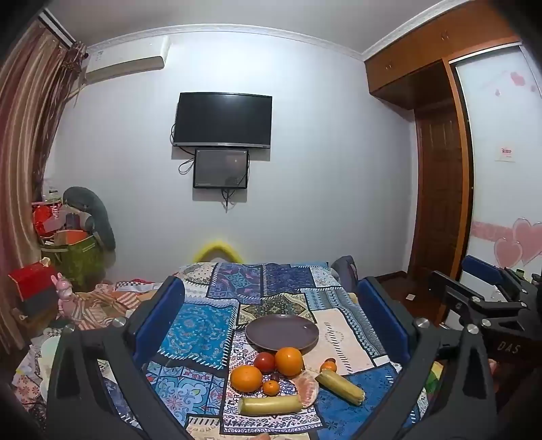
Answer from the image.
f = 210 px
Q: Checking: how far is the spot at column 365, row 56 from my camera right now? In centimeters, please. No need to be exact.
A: 155 centimeters
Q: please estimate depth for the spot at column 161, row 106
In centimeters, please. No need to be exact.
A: 130 centimeters
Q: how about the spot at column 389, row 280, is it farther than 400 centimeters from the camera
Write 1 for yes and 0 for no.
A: 0
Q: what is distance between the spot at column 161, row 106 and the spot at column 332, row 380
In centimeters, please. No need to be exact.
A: 184 centimeters
